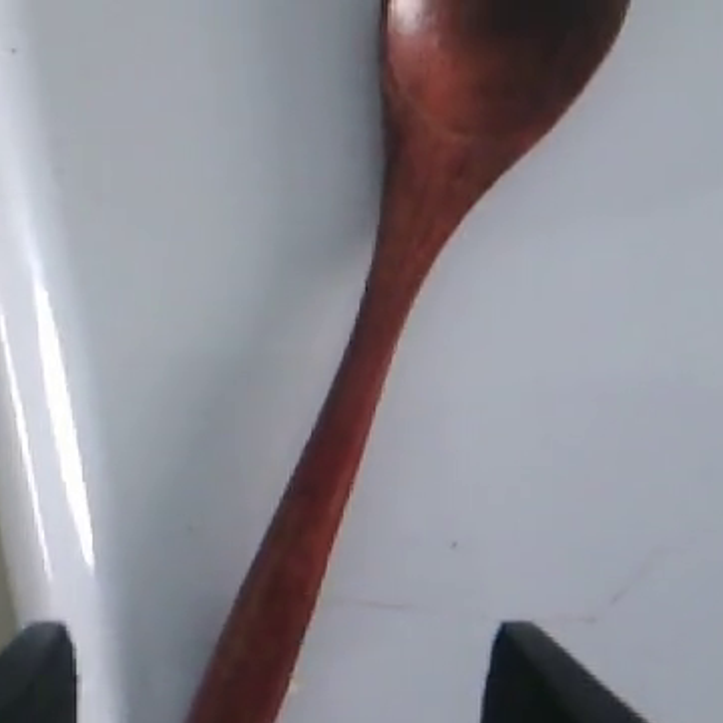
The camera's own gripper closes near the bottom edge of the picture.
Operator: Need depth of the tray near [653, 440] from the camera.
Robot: ~19.3cm.
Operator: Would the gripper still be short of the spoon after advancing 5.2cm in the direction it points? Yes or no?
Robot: Yes.
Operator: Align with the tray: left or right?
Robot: Right.
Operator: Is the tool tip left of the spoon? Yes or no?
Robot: Yes.
